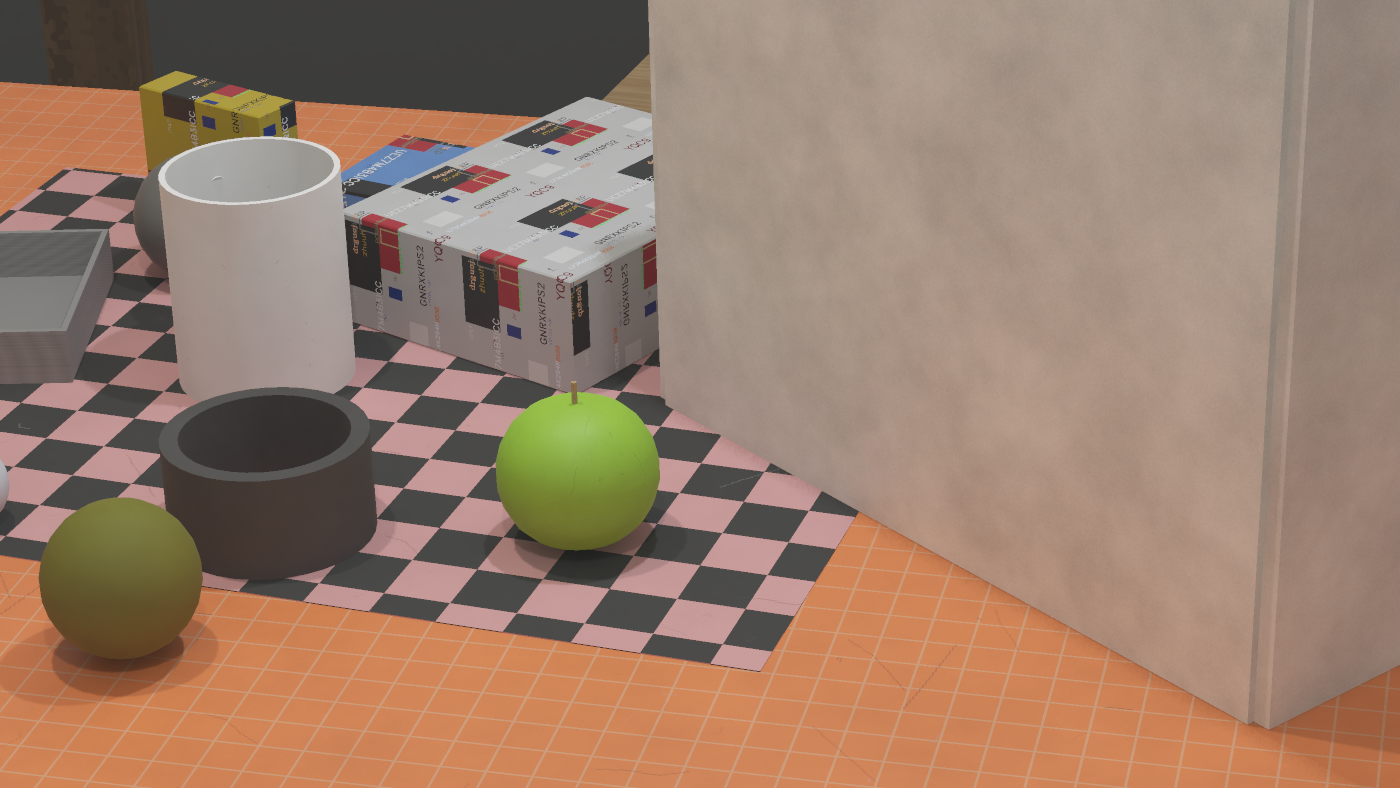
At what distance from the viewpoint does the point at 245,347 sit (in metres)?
1.55

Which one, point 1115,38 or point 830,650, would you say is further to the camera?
point 830,650

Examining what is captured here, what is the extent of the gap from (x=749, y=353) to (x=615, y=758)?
27.1cm

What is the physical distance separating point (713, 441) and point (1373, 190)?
0.41 metres

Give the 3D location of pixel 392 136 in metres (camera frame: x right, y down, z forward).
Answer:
(-0.178, -0.149, 1.882)

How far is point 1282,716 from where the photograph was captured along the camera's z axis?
4.219 ft

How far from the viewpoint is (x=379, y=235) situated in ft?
5.29

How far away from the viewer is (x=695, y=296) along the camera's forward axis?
1510 mm

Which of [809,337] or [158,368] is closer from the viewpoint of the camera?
[809,337]

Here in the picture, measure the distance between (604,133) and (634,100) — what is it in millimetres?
983

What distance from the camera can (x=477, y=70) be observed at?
4.09m

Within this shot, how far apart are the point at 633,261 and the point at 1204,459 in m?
0.40

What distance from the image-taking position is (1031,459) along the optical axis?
134.7 centimetres

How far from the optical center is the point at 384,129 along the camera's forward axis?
1893mm

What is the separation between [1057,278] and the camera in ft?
4.27

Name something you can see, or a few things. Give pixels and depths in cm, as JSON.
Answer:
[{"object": "mug", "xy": [258, 266], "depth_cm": 152.8}, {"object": "box", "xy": [521, 250], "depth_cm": 157.6}]

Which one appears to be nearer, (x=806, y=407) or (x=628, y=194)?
(x=806, y=407)

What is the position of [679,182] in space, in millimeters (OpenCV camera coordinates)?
(-9, -97, 1493)
